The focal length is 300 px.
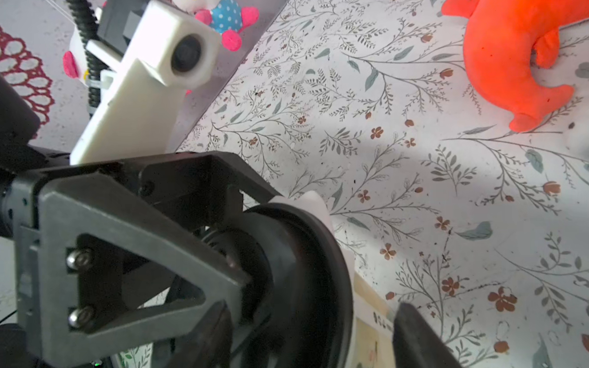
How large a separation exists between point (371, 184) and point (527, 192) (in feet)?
0.459

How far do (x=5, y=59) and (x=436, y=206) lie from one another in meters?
0.656

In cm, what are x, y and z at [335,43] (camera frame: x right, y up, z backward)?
(7.1, 22.6, -48.6)

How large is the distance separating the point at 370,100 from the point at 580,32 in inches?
8.73

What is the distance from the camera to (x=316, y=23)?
54.9cm

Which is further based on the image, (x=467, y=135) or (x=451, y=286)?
(x=467, y=135)

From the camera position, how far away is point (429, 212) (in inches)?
10.98

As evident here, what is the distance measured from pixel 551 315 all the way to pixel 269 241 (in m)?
0.220

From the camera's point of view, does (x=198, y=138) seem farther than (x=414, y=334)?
Yes

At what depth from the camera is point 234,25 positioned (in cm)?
61.6

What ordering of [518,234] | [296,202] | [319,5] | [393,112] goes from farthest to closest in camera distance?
[319,5] > [393,112] > [518,234] > [296,202]

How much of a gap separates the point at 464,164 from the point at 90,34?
0.301 meters

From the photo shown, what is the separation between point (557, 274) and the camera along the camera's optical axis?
21.4cm

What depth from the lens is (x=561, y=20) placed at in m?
0.250

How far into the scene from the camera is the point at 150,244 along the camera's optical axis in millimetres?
106

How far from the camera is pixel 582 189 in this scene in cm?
22.4

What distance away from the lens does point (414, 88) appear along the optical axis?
1.156ft

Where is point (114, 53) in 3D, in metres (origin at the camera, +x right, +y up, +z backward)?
(-0.085, 0.059, -0.143)

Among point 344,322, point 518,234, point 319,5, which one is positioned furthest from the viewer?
point 319,5

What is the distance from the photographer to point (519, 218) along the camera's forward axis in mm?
239

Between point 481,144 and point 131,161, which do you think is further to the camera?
point 481,144

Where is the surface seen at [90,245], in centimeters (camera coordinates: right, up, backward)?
(-7.2, -2.0, -11.4)

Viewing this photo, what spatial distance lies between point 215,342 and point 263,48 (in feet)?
2.027
